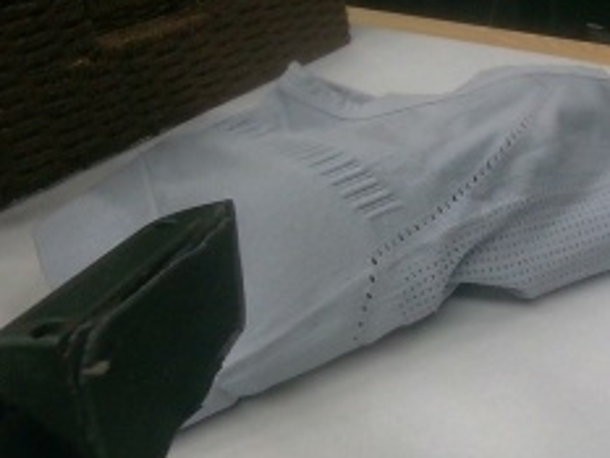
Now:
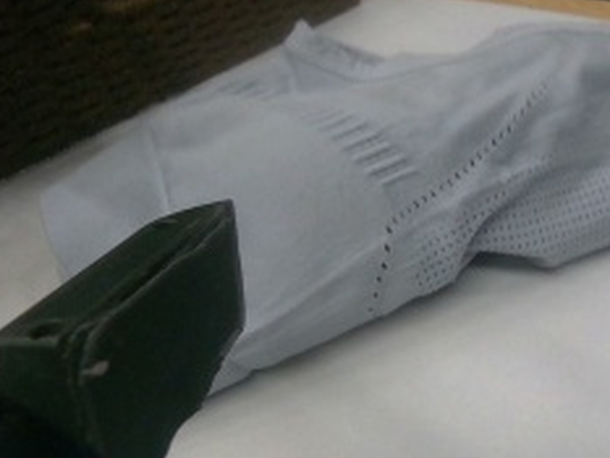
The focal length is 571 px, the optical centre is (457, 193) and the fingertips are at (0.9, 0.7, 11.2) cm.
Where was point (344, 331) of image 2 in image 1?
[329, 359]
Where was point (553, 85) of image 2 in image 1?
[532, 124]
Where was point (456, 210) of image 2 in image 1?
[438, 243]
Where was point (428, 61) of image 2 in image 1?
[414, 101]
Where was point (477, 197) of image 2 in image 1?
[459, 231]
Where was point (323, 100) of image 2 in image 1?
[313, 137]
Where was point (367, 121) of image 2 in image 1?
[355, 158]
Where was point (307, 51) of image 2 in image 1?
[299, 90]
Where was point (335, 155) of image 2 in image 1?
[324, 189]
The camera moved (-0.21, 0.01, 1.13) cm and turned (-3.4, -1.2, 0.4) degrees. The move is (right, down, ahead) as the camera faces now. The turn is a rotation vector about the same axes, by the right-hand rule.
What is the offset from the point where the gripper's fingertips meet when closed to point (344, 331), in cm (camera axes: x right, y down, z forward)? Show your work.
In image 1: (329, 359)
Lens distortion: small
With the camera's turn undone = (329, 359) rotated by (3.4, 1.2, -0.4) degrees = (344, 323)
Shift in y = 323 - 331 = -8 px, too small to triangulate
Estimated depth ≈ 21.3 cm
Right of the camera = (x - centre x) · depth / focal length = (344 - 457) · 21.3 / 571 = -4.2 cm
Down from the camera = (y - centre y) · depth / focal length = (331 - 193) · 21.3 / 571 = 5.1 cm
From the fingertips = (right, down, depth) - fingertips = (-4.2, 5.1, 21.3) - (0.9, 0.7, 11.2) = (-5.1, 4.4, 10.1) cm
Between the fingers? no
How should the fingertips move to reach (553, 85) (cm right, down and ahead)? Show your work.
In image 1: (532, 124)
Lens distortion: small
With the camera's turn undone = (532, 124) rotated by (3.4, 1.2, -0.4) degrees = (544, 88)
Shift in x = 544 - 553 = -9 px, too small to triangulate
Estimated depth ≈ 23.3 cm
Right of the camera = (x - centre x) · depth / focal length = (553 - 457) · 23.3 / 571 = 3.9 cm
Down from the camera = (y - centre y) · depth / focal length = (85 - 193) · 23.3 / 571 = -4.4 cm
From the fingertips = (right, down, depth) - fingertips = (3.9, -4.4, 23.3) - (0.9, 0.7, 11.2) = (3.0, -5.1, 12.1) cm
Between the fingers? no
